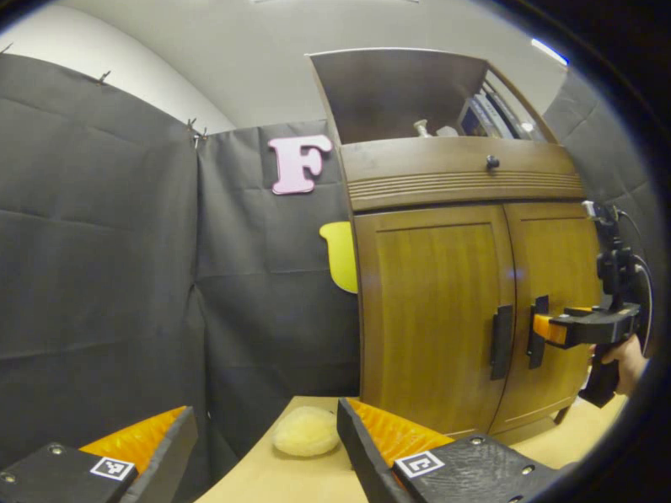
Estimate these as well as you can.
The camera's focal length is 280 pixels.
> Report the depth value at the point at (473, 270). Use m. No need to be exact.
0.42 m.
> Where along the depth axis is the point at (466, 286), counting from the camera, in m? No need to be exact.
0.42 m.
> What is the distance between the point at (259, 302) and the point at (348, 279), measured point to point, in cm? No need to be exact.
32 cm.
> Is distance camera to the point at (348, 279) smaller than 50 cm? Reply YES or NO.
NO.
